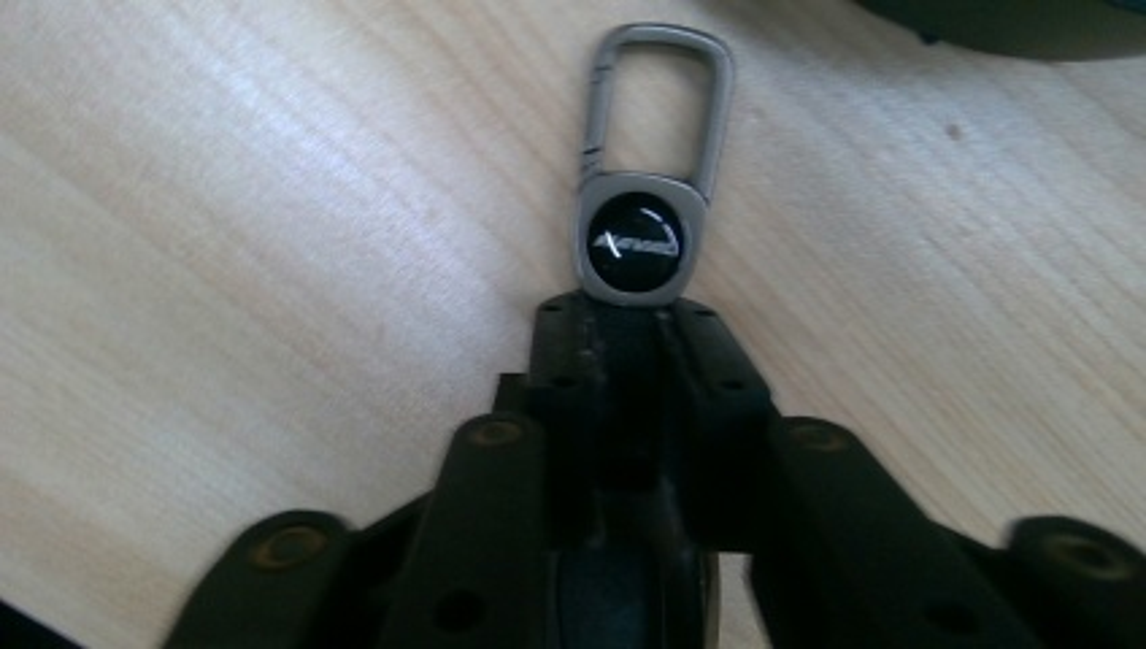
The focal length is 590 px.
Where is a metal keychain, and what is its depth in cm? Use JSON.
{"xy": [639, 225], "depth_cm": 8.1}
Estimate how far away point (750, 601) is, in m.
0.105
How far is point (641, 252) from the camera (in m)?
0.082
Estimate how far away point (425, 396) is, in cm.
11.0
